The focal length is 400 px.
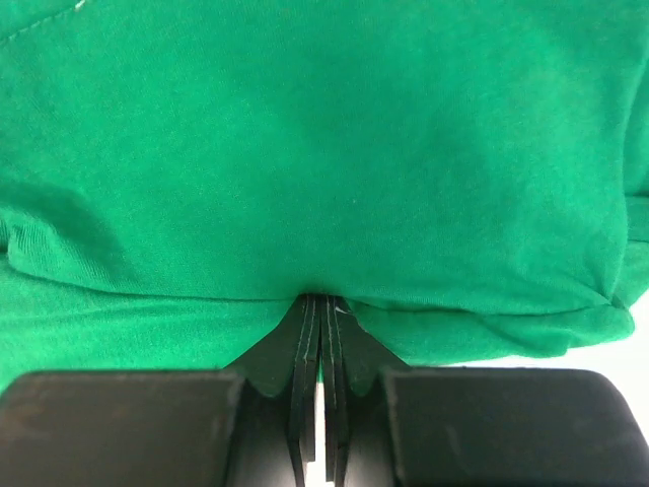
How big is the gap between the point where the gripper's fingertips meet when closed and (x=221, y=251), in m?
0.042

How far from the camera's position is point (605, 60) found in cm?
10.7

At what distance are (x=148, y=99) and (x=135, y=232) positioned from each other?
0.039 m

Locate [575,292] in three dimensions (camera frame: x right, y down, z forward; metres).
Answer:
(0.088, 0.018, 0.137)

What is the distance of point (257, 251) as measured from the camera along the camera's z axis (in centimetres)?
12.4

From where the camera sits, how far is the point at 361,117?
107mm

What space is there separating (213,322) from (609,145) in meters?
0.136

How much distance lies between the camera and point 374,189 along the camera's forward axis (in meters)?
0.119

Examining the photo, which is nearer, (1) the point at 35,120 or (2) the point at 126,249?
(1) the point at 35,120

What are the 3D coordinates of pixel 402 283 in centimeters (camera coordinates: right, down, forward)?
(2.7, 1.4, 13.3)

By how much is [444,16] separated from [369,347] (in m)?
0.081

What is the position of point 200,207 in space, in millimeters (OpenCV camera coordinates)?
(-35, -10, 115)

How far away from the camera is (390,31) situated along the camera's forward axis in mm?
97

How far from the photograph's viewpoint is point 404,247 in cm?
12.8

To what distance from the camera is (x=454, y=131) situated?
111mm

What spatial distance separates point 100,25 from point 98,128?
2.4 centimetres

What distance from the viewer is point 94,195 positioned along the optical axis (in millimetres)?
109

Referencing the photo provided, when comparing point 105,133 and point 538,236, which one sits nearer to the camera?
point 105,133

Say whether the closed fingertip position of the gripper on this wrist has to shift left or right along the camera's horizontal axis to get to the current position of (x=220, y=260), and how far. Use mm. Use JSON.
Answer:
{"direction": "left", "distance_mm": 29}

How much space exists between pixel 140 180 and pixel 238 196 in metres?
0.027

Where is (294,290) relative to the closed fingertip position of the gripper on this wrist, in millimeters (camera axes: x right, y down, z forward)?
(-6, -3, -16)

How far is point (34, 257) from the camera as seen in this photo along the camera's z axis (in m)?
0.112

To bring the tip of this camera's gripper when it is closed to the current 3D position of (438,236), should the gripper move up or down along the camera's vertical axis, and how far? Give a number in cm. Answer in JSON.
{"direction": "up", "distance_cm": 2.0}
